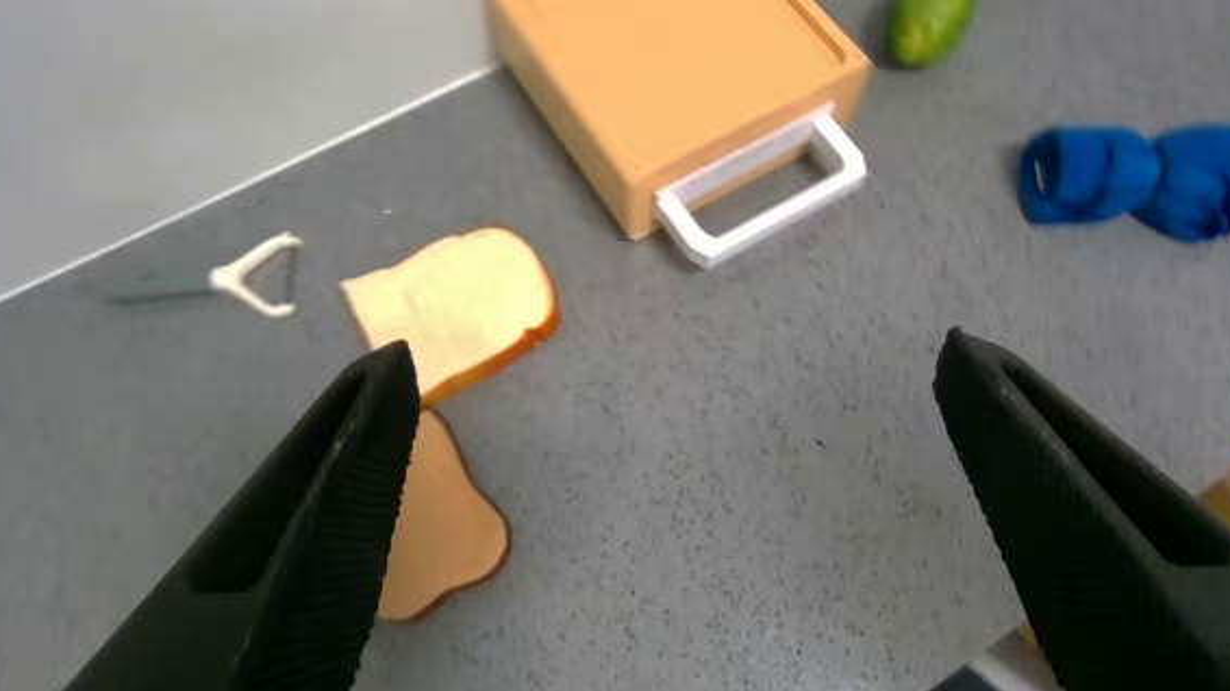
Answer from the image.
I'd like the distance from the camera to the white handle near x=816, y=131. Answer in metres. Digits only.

0.505

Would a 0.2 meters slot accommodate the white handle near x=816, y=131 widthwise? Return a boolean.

True

